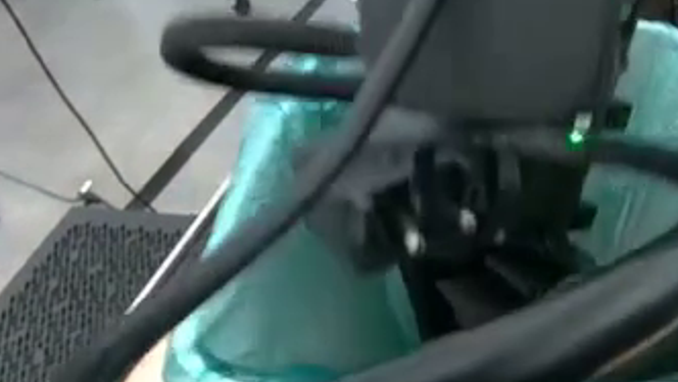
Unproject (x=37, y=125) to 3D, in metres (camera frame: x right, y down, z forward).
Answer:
(-1.025, -0.216, 2.459)

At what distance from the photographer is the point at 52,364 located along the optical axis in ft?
2.780

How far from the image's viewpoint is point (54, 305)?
929 millimetres

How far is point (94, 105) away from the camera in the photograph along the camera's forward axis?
2.507m

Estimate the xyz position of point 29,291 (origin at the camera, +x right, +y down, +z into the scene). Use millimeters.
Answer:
(-423, 141, 960)

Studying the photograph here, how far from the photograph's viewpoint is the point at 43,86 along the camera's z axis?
267.0 centimetres

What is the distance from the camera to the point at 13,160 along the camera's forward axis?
2.325 metres

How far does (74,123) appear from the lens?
7.984ft

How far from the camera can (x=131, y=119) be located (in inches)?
94.34

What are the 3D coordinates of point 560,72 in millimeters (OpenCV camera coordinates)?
(52, -28, 152)

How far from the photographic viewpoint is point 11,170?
227.5 centimetres

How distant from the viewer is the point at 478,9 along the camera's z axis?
0.151m
